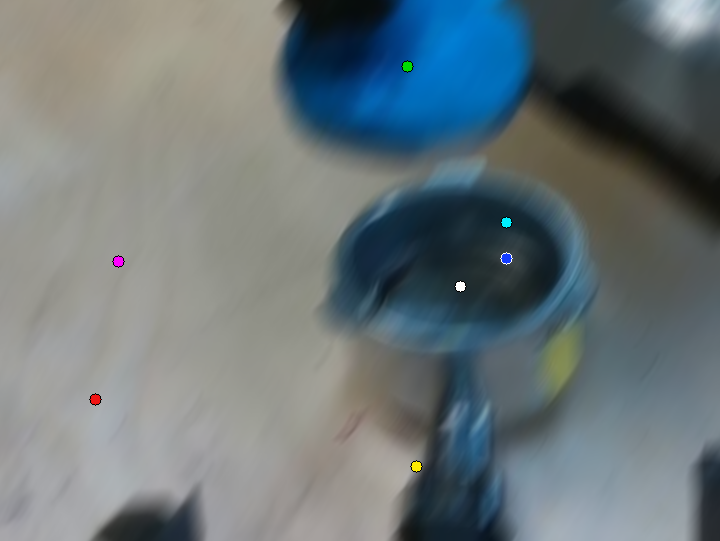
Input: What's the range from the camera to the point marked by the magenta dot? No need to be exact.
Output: 32 cm
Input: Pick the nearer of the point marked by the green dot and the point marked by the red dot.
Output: the point marked by the green dot
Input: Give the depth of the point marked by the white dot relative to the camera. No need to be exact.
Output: 27 cm
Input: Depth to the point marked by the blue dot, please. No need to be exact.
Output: 28 cm
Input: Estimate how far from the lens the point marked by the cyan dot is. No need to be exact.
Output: 27 cm
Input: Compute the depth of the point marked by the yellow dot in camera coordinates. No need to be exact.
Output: 26 cm
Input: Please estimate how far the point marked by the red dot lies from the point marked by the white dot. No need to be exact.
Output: 10 cm
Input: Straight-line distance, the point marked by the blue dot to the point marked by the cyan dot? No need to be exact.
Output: 1 cm
